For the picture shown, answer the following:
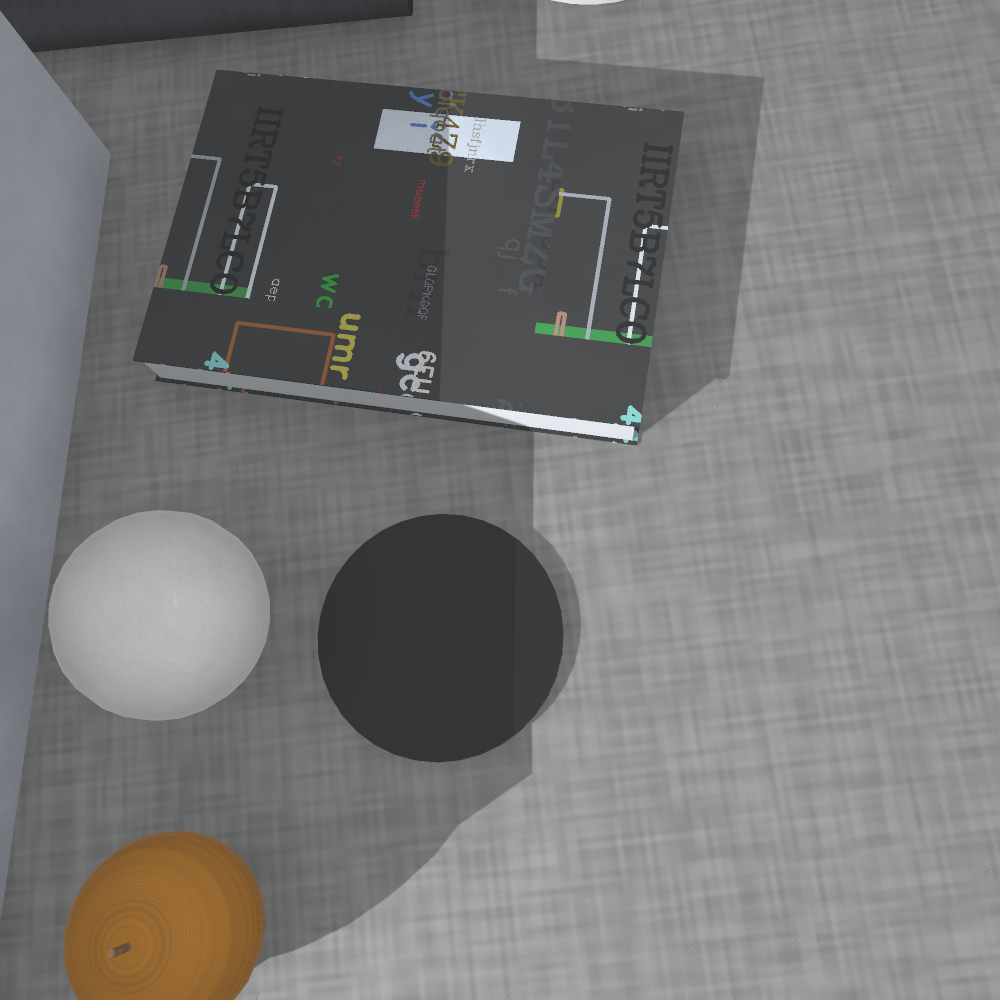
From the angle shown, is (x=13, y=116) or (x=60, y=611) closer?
(x=60, y=611)

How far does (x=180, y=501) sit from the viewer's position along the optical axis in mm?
383

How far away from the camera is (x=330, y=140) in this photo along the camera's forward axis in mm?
397

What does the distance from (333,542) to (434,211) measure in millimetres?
139

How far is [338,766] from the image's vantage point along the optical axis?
35.0 centimetres

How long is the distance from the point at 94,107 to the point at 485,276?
213 millimetres

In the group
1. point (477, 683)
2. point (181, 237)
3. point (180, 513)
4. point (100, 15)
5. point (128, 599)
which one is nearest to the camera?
point (128, 599)

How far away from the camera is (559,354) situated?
0.36 meters

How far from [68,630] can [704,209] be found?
0.29m

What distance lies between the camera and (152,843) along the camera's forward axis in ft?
1.01

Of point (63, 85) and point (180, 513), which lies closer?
point (180, 513)

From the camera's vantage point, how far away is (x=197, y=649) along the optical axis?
11.99 inches

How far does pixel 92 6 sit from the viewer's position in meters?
0.42

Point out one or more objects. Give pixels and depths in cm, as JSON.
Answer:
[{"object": "ball", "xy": [159, 615], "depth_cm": 29.8}]

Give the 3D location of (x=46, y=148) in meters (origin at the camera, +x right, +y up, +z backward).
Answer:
(-0.181, 0.140, -0.378)

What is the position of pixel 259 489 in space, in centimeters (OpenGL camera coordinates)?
(-9.6, 0.4, -38.1)

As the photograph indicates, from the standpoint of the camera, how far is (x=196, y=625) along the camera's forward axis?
0.30 meters

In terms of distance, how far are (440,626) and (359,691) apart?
3.8 cm
